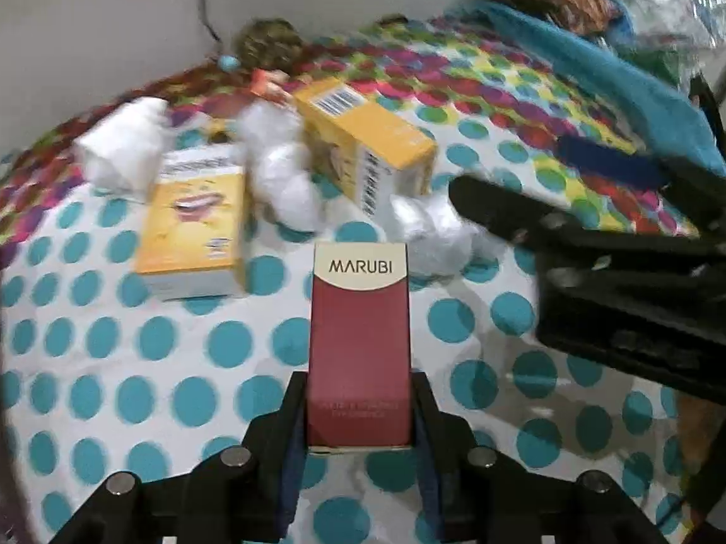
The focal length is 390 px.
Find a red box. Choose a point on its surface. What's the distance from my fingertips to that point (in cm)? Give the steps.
Where the fingertips would meet: pixel (356, 379), depth ≈ 13.1 cm
Red box: pixel (360, 341), depth ≈ 10.6 cm
Forward = object depth - fingertip depth = 10.6 - 13.1 = -2.5 cm
Right of the fingertips ≈ 0.1 cm
Down from the fingertips ≈ -1.8 cm
Straight-line distance = sqrt(forward^2 + right^2 + down^2) = sqrt((-2.5)^2 + 0.1^2 + (-1.8)^2) = 3.1 cm
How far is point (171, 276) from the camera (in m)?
0.169
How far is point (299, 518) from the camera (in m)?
0.141
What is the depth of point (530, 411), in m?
0.165
